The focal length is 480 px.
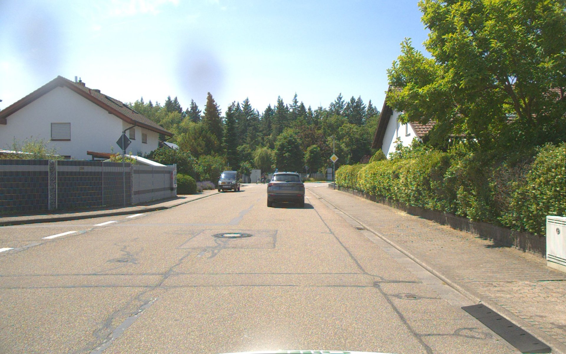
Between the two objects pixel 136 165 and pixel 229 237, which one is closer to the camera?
pixel 229 237

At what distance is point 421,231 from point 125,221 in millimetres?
9074

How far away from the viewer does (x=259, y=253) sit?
9014 mm

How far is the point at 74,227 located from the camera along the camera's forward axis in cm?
1343

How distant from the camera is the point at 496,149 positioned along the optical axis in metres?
11.4

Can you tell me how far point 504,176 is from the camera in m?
9.76

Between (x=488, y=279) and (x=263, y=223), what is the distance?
8566 millimetres

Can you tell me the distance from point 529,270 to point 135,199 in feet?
65.1

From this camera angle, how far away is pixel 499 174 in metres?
9.91

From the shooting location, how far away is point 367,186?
84.3ft

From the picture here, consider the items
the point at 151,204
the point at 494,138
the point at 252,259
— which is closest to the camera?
the point at 252,259

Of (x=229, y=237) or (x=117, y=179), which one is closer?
(x=229, y=237)

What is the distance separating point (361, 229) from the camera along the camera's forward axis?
1393 centimetres

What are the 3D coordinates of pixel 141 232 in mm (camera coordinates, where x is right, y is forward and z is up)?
(-3718, 12080, -1420)

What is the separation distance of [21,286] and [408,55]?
30.7 ft

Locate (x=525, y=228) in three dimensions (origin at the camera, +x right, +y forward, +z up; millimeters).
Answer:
(4649, 9305, -1016)

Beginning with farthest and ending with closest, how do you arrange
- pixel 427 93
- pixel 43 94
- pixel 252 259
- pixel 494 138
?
pixel 43 94 > pixel 494 138 > pixel 427 93 > pixel 252 259

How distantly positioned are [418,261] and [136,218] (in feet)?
35.3

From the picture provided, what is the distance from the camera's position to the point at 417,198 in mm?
16056

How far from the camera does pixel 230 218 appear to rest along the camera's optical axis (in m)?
16.1

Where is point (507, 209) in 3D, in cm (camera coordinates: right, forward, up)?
(448, 969, -68)

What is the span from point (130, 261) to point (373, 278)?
414 cm
